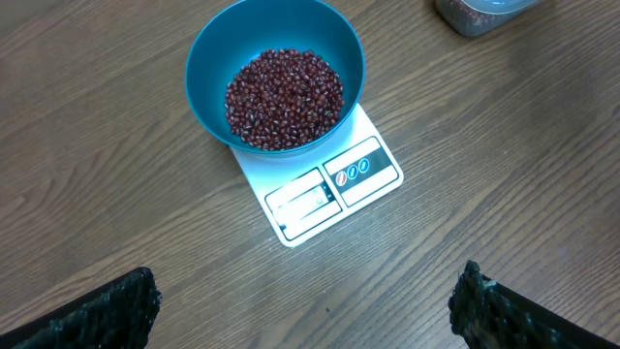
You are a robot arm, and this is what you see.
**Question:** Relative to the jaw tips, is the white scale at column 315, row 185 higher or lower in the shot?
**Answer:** higher

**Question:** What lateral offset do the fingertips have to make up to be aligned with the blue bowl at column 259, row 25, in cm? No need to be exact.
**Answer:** 6 cm left

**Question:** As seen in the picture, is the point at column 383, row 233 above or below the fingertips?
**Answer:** above

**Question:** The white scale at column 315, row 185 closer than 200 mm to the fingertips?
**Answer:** nope

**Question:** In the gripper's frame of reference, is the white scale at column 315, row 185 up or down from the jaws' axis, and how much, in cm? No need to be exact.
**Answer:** 9 cm down

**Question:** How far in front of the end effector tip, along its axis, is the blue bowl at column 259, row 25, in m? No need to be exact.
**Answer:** 0.30 m

